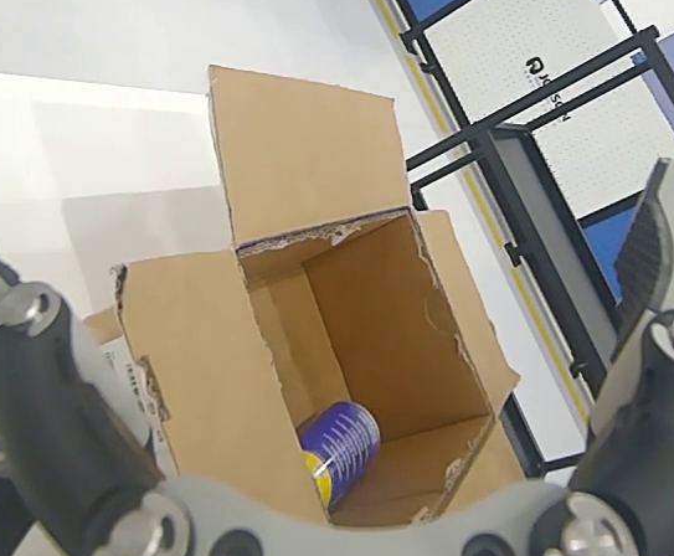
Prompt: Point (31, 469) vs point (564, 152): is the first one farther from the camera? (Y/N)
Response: N

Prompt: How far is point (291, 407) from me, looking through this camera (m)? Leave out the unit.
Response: 0.62

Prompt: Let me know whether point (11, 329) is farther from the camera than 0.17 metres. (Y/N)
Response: N

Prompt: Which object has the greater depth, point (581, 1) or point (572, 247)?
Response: point (581, 1)

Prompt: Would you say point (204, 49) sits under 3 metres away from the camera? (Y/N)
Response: Y

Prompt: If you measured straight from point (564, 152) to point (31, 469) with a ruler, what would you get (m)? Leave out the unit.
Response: 3.34

